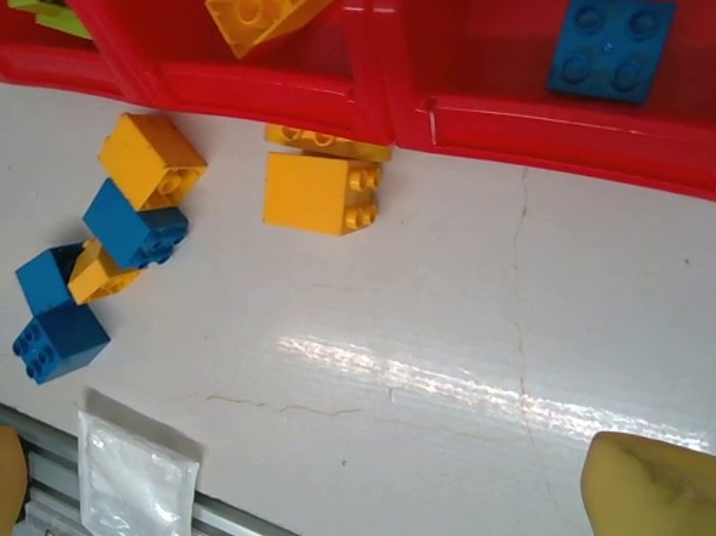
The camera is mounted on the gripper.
Operator: In this shot, which object is farther from the gripper's fingertips, the loose bricks at (x=134, y=222) or the single orange block at (x=320, y=192)?
Robot: The loose bricks.
Operator: The loose bricks at (x=134, y=222) stays put while the blue bricks at (x=614, y=45) is moved to it. Is that move closer to the camera or farther from the camera?
Robot: Farther.
Operator: State whether the gripper appears to the left or right of the blue bricks at (x=614, y=45) in the photo.
Robot: Left.
Operator: In the wrist camera image, which vertical direction is the loose bricks at (x=134, y=222) from the blue bricks at (x=614, y=45)? Reply with down or up.
Robot: Down.
